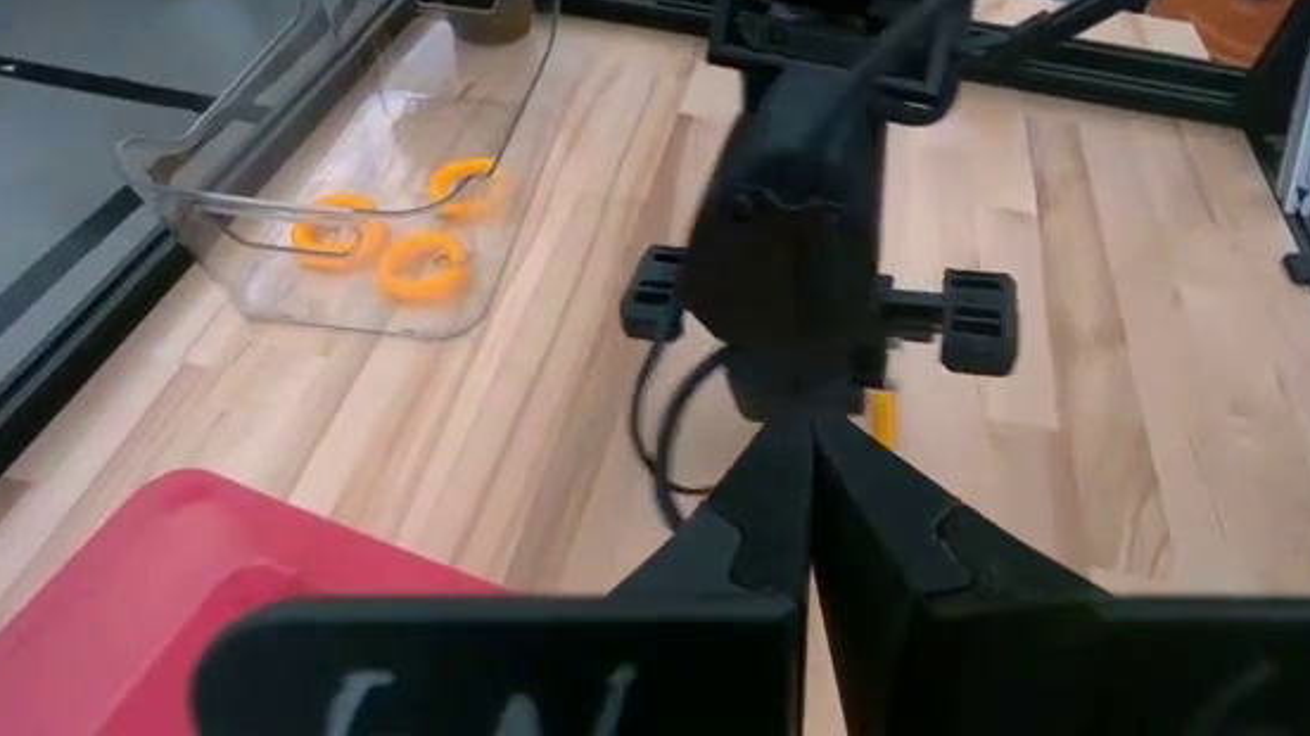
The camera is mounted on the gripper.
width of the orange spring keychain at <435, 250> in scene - 0.053 metres
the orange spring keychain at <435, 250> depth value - 0.478 metres
